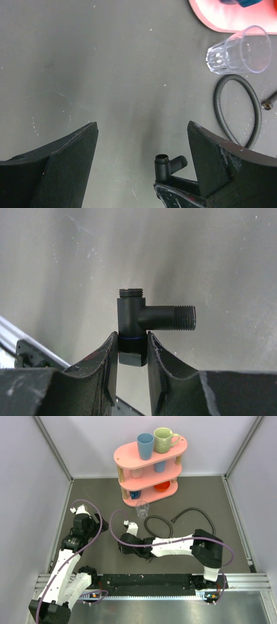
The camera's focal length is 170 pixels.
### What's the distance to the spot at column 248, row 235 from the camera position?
roughly 0.154 metres

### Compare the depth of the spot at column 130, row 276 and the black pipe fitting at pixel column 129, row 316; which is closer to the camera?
the black pipe fitting at pixel column 129, row 316

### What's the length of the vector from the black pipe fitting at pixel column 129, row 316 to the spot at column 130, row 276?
roughly 0.095 metres

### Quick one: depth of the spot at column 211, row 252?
roughly 0.169 metres

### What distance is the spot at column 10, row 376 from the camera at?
roughly 0.033 metres

